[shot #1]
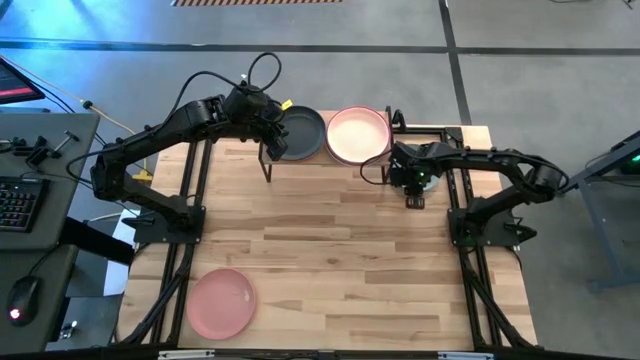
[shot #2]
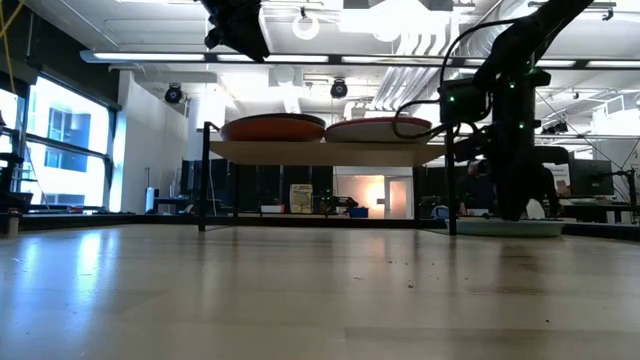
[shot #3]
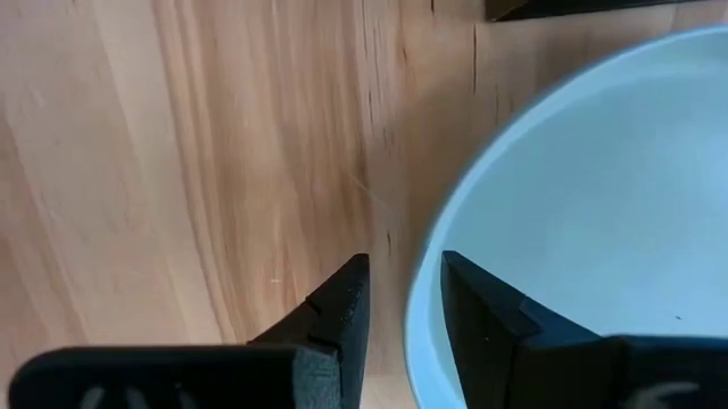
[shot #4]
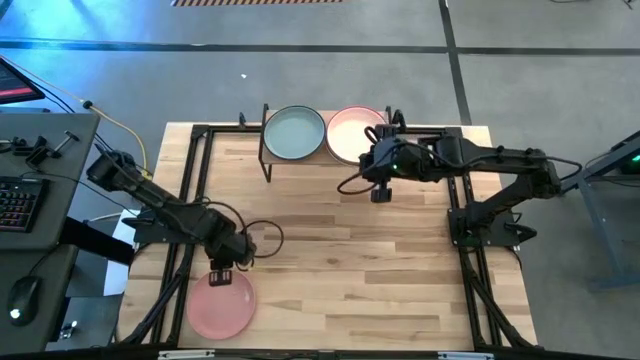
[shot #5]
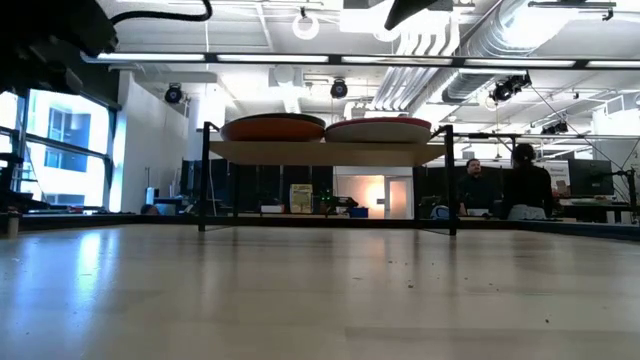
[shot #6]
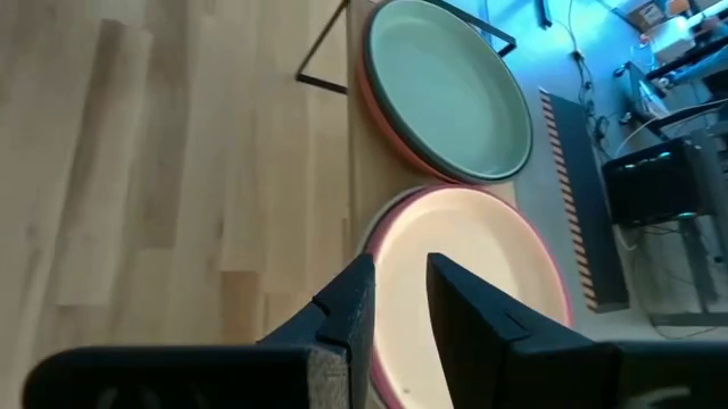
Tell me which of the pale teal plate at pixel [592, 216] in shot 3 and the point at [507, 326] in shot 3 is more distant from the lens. The pale teal plate at pixel [592, 216] in shot 3.
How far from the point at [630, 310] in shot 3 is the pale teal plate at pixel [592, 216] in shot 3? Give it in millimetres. 44 millimetres.
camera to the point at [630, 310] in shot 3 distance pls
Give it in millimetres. 139 millimetres.
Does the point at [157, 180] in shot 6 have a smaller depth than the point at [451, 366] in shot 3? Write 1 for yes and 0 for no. 0
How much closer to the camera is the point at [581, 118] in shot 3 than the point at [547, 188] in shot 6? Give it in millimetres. 2118 millimetres.
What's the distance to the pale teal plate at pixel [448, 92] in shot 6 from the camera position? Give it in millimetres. 359 millimetres.
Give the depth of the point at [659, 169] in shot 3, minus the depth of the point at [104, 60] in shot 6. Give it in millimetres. -236 millimetres.
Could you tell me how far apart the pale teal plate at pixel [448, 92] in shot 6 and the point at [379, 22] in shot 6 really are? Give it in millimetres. 93 millimetres.
